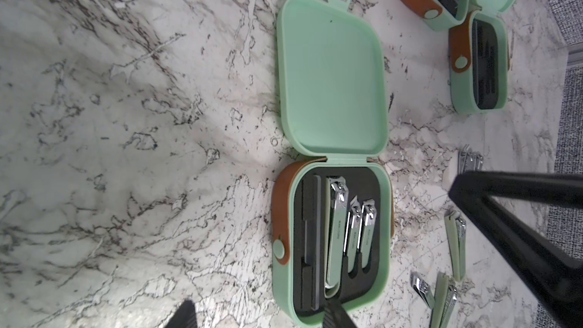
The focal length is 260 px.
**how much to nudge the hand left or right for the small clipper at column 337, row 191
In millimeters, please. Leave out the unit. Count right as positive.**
60

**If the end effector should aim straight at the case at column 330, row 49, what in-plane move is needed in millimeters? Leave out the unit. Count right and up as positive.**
[59, 75]

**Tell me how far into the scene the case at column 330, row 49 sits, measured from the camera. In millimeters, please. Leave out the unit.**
198

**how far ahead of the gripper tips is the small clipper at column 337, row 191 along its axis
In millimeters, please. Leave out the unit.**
94

